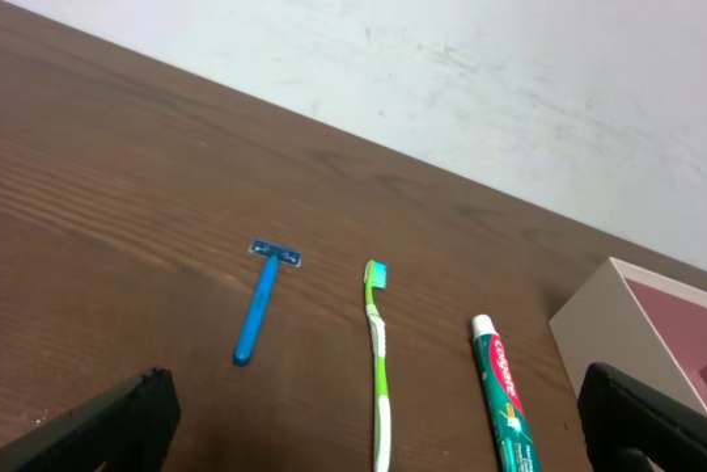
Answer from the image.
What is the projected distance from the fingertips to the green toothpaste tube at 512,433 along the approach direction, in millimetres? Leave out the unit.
129
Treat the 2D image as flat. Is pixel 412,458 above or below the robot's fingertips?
Below
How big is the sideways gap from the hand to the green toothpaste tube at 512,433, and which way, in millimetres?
right: 98
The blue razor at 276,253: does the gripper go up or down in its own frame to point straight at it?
down
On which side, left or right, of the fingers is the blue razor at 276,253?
left
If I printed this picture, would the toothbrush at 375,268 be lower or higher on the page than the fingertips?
Higher
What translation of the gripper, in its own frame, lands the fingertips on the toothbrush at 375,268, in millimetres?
right: 6, down: 119, forward: 256
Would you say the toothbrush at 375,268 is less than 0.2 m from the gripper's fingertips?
No
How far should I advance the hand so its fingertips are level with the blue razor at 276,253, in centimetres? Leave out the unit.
24.4
